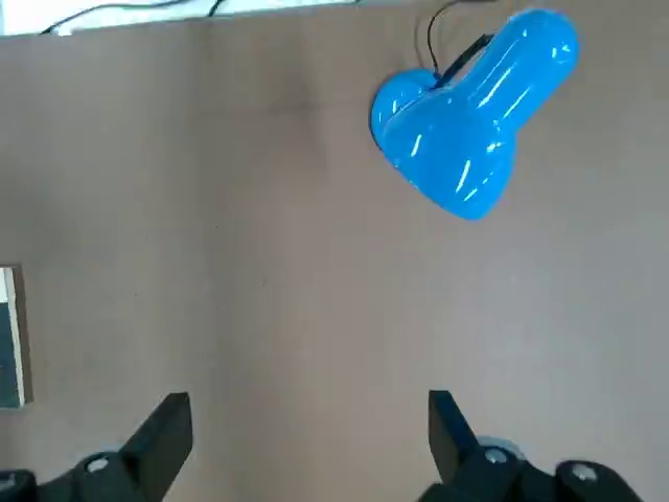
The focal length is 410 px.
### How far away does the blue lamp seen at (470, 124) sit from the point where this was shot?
Close to 10.4 in.

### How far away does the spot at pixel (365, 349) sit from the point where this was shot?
Close to 23.9 in.

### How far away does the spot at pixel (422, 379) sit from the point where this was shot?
Close to 24.0 in.

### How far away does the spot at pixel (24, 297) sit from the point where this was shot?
Close to 23.6 in.

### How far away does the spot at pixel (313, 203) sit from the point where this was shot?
Close to 23.4 in.

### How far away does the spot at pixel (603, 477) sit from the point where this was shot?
Close to 3.4 in.

